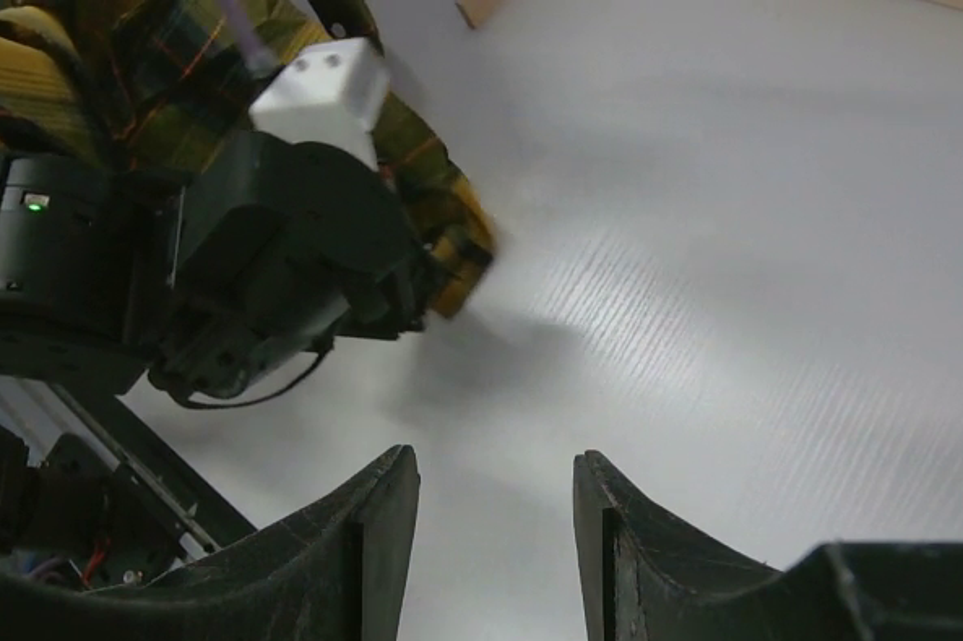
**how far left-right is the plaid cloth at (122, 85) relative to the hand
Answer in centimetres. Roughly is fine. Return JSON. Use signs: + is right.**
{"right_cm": -24}

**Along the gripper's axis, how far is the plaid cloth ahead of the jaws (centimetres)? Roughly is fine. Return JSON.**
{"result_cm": 30}

